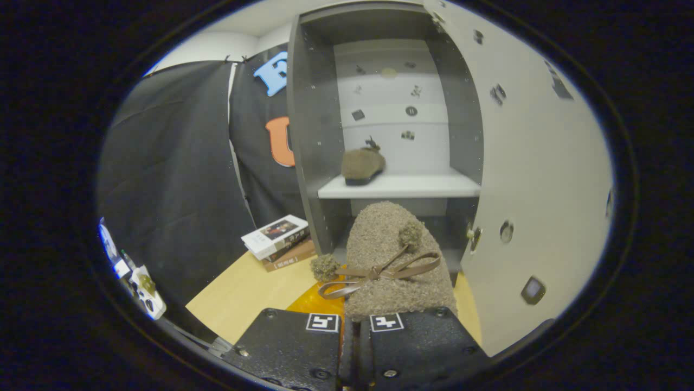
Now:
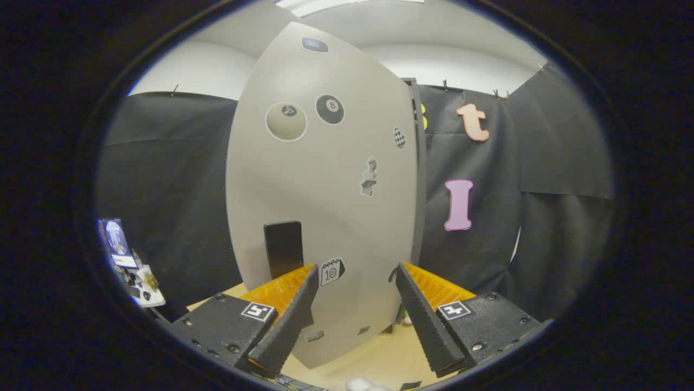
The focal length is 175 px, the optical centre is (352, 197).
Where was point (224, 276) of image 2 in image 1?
[221, 251]
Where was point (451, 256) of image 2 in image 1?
hidden
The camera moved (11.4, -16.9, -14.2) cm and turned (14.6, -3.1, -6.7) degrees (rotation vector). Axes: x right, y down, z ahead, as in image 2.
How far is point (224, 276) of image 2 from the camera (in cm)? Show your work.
Match in image 1: (221, 251)
Lens distortion: too large to triangulate
Estimated depth ≈ 85.6 cm
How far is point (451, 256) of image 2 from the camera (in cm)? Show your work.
Match in image 1: hidden, so can't triangulate
Estimated depth ≈ 80.4 cm
